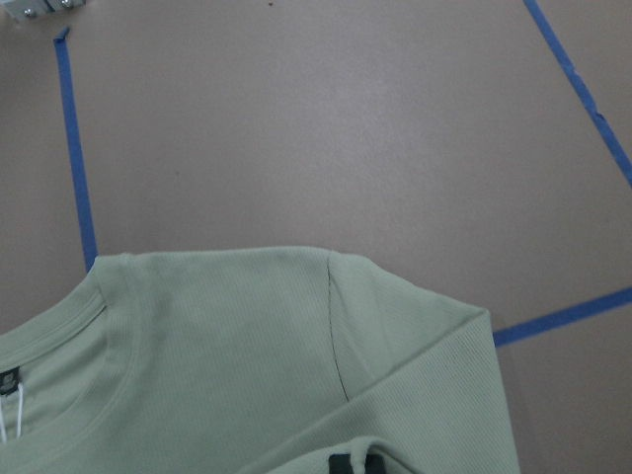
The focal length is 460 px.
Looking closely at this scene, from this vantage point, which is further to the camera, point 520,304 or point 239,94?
point 239,94

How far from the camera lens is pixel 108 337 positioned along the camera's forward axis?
1.021 ft

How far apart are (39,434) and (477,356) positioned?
0.934ft

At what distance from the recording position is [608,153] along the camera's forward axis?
13.58 inches

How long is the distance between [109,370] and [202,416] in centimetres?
7.1

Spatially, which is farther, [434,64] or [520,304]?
[434,64]

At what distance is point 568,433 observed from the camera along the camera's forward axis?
0.284 m

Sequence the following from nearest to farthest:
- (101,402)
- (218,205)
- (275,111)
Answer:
(101,402) < (218,205) < (275,111)

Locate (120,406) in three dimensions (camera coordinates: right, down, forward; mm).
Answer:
(-127, 111, 295)

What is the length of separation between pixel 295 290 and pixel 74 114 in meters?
0.237

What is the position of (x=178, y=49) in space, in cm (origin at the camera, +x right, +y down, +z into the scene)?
(-11.9, -15.9, 39.2)

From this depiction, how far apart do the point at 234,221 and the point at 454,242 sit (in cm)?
16.1

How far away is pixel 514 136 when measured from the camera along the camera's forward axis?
353 mm

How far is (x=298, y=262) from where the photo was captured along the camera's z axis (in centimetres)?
32.2

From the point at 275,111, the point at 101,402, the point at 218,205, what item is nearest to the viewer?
the point at 101,402

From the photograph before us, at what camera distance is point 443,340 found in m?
0.298

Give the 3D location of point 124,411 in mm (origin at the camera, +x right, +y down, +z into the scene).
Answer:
(-124, 113, 293)

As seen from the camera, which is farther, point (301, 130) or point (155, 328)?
point (301, 130)

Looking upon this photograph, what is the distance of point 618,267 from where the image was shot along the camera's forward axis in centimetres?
31.6

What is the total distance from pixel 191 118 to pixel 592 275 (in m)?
0.321

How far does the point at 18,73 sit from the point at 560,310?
1.537ft

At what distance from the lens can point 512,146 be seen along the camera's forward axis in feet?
1.149

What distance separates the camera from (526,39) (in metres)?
0.382
